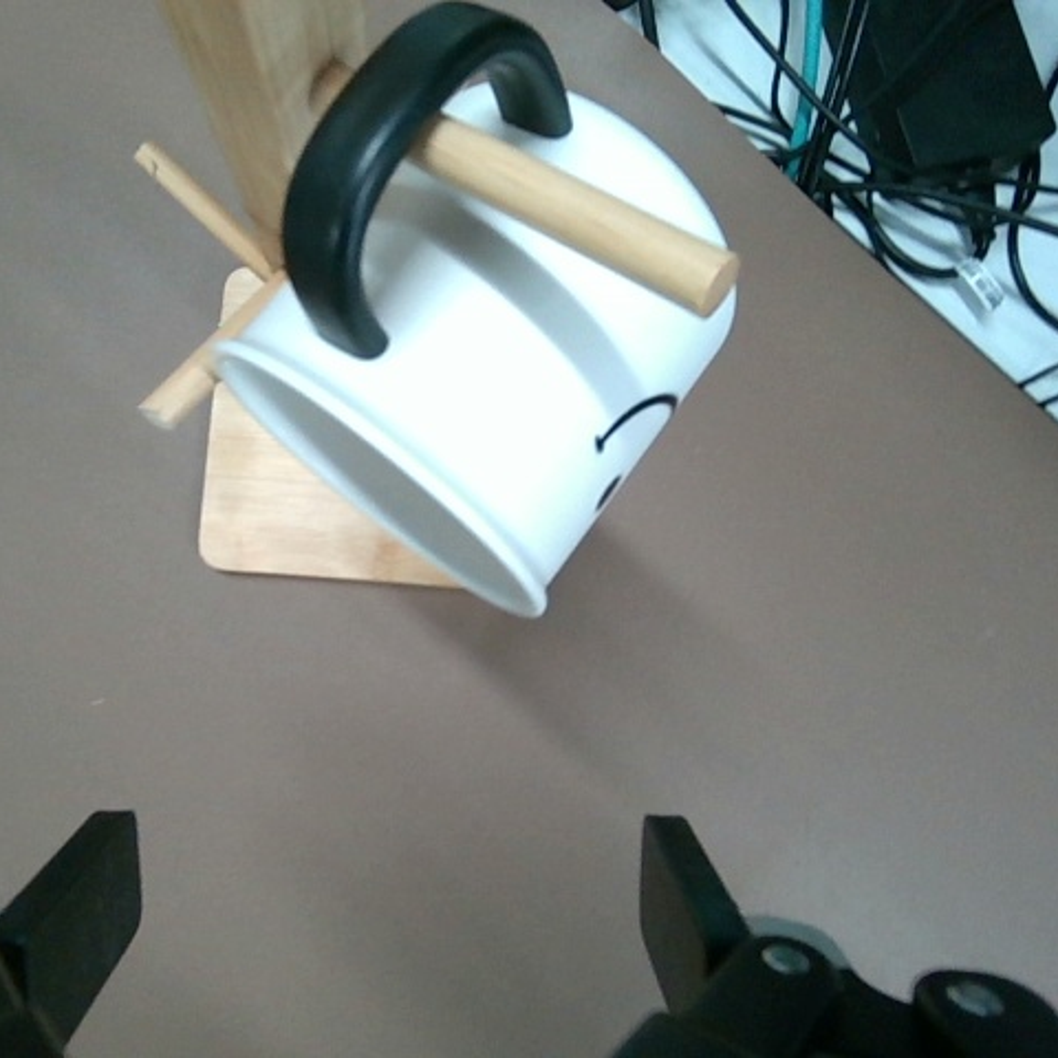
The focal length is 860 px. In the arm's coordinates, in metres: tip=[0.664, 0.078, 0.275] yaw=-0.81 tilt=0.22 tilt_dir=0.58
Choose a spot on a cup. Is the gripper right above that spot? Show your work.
Cup: at (492, 386)
Where the gripper would land: (405, 728)
Error right in the picture ~ 0.020 m
Error up in the picture ~ 0.090 m
Picture right, in the arm's axes = (cos(yaw), sin(yaw)) = (cos(-0.81), sin(-0.81)) = (0.689, -0.724)
Picture up, in the arm's axes = (-sin(yaw), cos(yaw)) = (0.724, 0.689)
Move = error right * picture right + error up * picture up = 0.020 * (0.689, -0.724) + 0.090 * (0.724, 0.689) = (0.079, 0.048) m
New position = tip + move = (0.664, 0.078) + (0.079, 0.048) = (0.743, 0.126) m
Distance to move = sqrt(0.079**2 + 0.048**2) = 0.092 m
Lined up (within 0.02 m)? 0.092 >= 0.02, so no
